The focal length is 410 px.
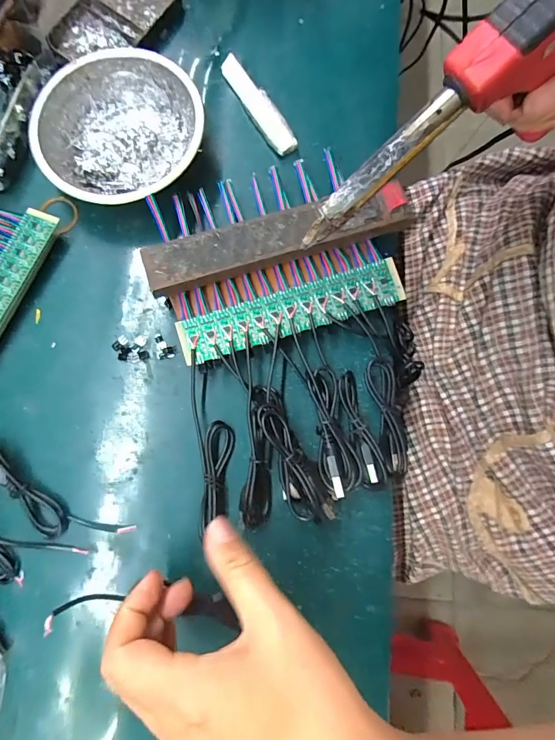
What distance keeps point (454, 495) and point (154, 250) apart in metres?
0.326

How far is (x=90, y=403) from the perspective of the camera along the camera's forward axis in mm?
294

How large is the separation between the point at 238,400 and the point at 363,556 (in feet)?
0.446

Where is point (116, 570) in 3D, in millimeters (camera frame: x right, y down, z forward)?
(-111, 134, 276)

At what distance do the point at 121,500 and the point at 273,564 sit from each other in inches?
4.50

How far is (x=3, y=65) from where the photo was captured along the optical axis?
0.319 m

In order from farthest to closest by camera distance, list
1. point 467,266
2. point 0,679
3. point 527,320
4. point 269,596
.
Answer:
point 467,266
point 527,320
point 0,679
point 269,596

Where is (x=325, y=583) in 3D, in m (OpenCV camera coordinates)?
(0.029, 0.142, 0.289)

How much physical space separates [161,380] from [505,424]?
28.1 cm

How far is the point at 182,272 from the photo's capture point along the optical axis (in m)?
0.267

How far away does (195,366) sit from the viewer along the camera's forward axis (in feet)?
0.929

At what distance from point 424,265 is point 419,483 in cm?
20.9

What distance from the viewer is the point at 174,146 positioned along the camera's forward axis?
1.038 ft

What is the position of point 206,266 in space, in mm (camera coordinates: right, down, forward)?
(-50, -72, 270)

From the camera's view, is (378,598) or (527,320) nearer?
(378,598)

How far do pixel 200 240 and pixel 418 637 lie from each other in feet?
3.067

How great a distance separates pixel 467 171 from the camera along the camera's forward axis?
0.414 m

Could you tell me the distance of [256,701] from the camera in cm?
18.4

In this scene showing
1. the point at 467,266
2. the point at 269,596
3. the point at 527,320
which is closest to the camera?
the point at 269,596

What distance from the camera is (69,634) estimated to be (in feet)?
0.894

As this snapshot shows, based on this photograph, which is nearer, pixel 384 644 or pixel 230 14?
pixel 384 644

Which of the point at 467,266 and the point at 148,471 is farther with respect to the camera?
the point at 467,266

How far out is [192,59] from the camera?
13.09 inches
